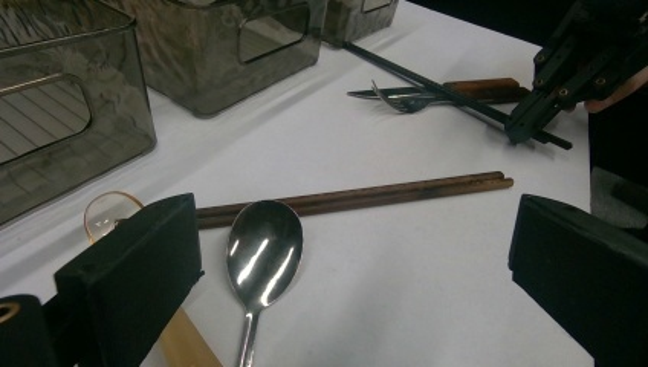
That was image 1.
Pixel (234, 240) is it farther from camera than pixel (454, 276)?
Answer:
no
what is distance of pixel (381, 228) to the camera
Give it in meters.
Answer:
0.197 metres
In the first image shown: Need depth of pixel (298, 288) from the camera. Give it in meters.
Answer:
0.161 metres
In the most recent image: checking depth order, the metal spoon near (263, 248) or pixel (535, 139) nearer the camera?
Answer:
the metal spoon near (263, 248)
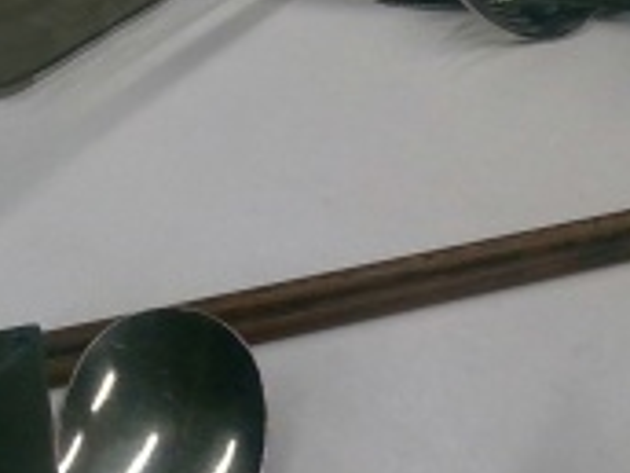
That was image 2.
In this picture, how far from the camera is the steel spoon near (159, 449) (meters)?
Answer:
0.136 metres
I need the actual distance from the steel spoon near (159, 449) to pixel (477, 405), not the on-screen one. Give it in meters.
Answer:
0.067 metres
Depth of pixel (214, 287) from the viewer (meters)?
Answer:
0.181 metres
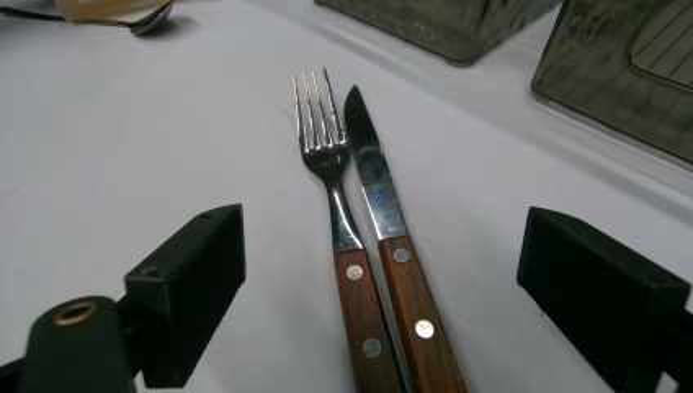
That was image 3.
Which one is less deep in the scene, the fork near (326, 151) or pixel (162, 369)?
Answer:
pixel (162, 369)
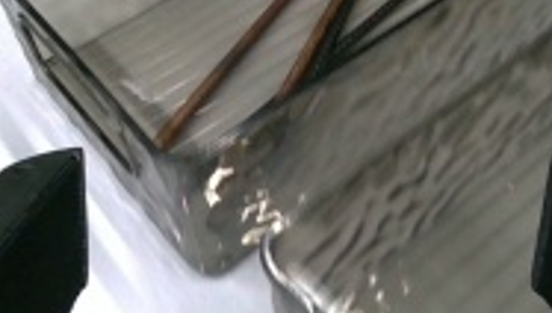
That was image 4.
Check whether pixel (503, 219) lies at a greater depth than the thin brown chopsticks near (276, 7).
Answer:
no
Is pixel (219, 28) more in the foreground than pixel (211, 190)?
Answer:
no
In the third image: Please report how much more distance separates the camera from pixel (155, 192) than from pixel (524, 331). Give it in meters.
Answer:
0.052 metres
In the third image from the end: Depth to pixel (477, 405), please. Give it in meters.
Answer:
0.163 metres
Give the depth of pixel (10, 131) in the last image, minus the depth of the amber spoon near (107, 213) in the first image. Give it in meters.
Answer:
0.120 metres
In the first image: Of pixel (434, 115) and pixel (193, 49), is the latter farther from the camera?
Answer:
no
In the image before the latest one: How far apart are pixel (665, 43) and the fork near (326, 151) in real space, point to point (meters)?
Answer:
0.145 metres
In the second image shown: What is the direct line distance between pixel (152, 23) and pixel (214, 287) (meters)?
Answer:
0.109 metres
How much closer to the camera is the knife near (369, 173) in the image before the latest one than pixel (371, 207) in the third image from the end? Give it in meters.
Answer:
0.041 metres
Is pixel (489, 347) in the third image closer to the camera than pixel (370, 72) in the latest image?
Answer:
yes
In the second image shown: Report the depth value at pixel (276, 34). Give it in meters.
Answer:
0.256 metres
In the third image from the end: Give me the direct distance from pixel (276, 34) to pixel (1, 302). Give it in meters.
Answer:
0.125 metres
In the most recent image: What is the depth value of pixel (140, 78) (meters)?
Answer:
0.306 metres
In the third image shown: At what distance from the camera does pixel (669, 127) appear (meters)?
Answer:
0.154 metres
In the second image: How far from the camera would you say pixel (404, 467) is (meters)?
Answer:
0.152 metres
